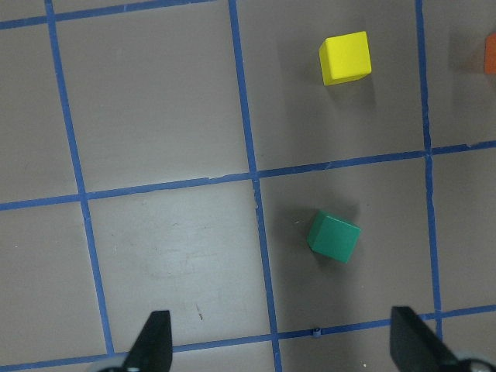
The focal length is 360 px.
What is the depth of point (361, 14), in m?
0.472
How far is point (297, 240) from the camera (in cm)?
50.7
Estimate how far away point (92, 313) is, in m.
0.517
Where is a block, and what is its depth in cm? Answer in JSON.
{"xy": [345, 56], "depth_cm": 43.0}
